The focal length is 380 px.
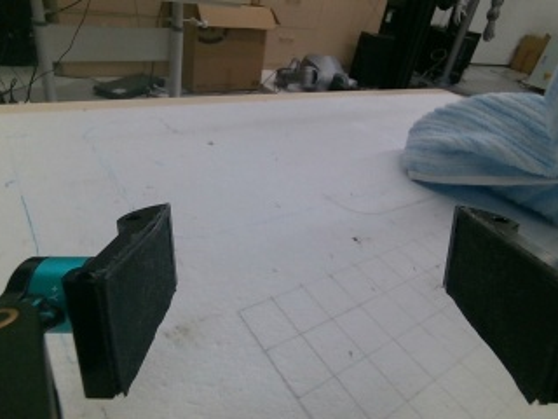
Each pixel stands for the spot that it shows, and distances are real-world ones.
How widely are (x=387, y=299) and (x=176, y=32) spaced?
189.6cm

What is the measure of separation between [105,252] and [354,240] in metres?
0.193

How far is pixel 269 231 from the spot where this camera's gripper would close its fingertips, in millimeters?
125

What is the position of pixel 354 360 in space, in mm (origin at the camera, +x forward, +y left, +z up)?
(169, -34, -67)

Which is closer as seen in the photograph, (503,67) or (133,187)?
(133,187)

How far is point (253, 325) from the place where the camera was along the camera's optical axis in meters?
0.175

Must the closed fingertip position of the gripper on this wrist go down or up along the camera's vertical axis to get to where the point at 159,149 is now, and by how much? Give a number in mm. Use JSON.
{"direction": "up", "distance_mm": 56}

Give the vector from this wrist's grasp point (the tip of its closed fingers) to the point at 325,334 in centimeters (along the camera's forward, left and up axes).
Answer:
(6.5, -1.4, -5.1)

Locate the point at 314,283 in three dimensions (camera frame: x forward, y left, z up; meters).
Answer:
(0.205, -0.019, -0.040)

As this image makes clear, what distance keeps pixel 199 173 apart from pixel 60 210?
0.097 m

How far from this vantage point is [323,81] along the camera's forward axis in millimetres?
2519

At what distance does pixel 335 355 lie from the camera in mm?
170

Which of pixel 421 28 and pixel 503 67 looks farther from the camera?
pixel 503 67

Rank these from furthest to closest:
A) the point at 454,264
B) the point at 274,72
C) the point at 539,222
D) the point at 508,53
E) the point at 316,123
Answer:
the point at 508,53 → the point at 274,72 → the point at 316,123 → the point at 539,222 → the point at 454,264

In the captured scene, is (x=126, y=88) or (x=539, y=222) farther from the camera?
(x=126, y=88)

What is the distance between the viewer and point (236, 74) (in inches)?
96.98

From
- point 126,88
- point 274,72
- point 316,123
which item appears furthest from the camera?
point 274,72

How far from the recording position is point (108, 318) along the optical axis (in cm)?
6.5

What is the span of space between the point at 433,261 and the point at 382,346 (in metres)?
0.087

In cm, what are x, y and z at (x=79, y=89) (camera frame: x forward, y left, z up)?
(209.6, 112.0, 67.0)

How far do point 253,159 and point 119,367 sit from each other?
25.8 cm

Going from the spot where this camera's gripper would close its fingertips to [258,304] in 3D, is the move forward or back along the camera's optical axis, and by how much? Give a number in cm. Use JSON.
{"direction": "forward", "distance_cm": 7.3}

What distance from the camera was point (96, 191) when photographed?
24.0cm

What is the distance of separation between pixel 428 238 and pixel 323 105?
0.268 meters

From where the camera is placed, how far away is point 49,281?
0.075m

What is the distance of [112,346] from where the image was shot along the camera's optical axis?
6.7cm

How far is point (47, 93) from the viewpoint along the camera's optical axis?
1.587 meters
